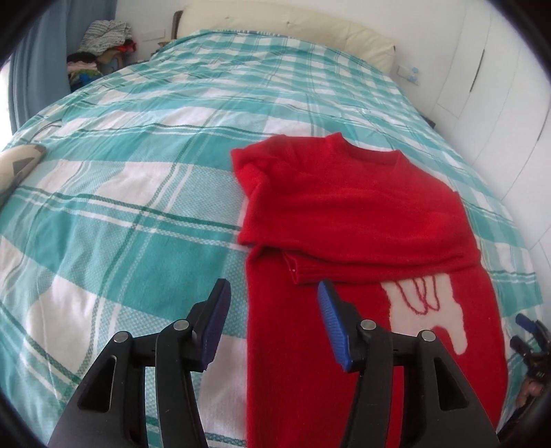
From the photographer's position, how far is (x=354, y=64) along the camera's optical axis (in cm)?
101.9

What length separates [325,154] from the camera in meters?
0.28

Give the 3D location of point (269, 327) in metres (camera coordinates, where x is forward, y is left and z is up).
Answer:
(0.134, 0.002, -0.067)

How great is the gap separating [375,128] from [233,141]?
1.213 feet

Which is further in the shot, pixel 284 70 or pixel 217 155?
pixel 284 70

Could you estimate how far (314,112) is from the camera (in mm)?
412

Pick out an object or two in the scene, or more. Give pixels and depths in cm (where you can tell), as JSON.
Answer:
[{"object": "neckline", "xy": [364, 151], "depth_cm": 32.3}, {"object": "cream headboard", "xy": [293, 31]}, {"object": "pale motif", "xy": [423, 303], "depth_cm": 16.2}, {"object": "bed", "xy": [137, 192], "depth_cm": 19.5}, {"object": "red sweater", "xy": [362, 214], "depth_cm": 22.1}]

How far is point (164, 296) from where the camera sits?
13.5 cm

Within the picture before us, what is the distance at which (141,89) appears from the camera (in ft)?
1.41

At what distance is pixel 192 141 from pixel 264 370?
279mm

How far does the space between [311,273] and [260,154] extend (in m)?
0.16

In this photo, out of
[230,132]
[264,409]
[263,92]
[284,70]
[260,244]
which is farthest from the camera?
[284,70]

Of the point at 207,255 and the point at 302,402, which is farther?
the point at 207,255

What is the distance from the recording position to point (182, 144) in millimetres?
254

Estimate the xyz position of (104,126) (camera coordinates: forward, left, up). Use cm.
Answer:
(28.0, 32.8, 19.8)

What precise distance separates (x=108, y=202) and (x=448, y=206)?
0.49m

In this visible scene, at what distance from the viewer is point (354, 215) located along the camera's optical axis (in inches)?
8.65

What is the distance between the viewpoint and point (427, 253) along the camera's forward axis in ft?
0.64
